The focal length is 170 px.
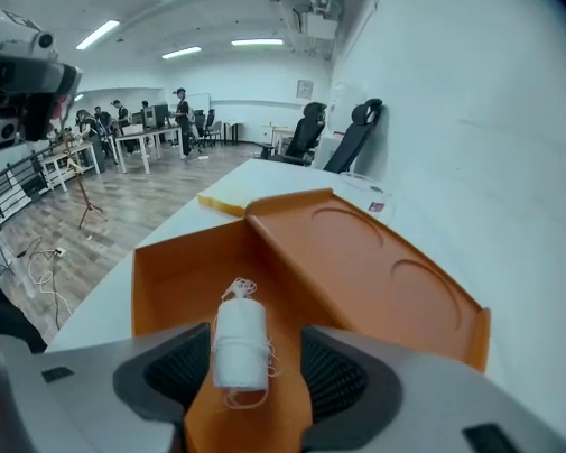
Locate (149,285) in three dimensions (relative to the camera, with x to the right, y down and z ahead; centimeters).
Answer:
(-13.6, 5.9, 13.4)

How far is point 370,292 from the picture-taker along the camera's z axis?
0.124 meters

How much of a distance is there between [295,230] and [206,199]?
8.71 inches

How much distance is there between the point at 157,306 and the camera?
5.14 inches

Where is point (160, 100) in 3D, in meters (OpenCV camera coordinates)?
(-4.083, -4.631, 4.351)

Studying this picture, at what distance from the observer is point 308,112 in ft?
4.750

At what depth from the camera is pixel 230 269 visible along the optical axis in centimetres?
18.6

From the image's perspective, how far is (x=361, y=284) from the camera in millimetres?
129

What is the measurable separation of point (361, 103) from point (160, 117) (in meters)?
3.470

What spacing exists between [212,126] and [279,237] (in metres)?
5.586

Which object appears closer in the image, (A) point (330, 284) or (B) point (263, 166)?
(A) point (330, 284)

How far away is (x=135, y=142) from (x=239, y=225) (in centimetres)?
555.1

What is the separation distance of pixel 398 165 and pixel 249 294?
0.814 m

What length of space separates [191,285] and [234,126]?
578.2 centimetres

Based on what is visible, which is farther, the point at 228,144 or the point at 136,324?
the point at 228,144

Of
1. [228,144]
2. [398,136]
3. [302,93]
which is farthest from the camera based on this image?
[228,144]

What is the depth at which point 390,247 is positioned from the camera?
178 millimetres

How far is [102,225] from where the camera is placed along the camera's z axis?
46.90 inches

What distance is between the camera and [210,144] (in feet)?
15.094

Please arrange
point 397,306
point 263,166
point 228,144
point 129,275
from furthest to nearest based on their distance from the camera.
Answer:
point 228,144, point 263,166, point 129,275, point 397,306

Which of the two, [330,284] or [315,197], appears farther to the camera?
[315,197]

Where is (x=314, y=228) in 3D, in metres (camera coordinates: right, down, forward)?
(0.034, 0.002, 0.182)

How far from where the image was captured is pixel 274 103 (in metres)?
4.335
